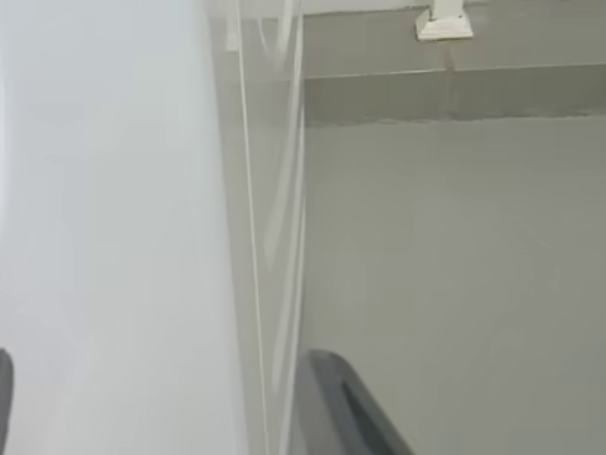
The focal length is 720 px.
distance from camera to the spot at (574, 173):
838 mm
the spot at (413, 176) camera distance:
846 mm
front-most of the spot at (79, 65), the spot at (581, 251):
The spot at (79, 65)
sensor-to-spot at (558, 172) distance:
839 mm
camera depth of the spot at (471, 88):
905 mm
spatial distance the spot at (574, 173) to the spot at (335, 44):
320 mm
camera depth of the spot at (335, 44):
956 mm
